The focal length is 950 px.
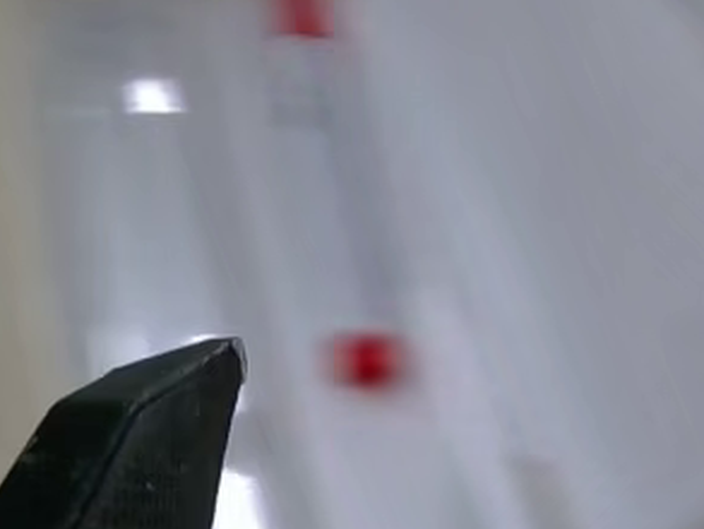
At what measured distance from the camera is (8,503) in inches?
2.72

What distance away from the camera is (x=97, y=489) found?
0.07 metres

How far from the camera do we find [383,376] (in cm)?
20.8

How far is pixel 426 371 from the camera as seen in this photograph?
0.21 meters

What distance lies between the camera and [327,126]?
0.24m

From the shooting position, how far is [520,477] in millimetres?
190

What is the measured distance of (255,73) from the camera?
25.2 cm

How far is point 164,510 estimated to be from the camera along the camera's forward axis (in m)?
0.08
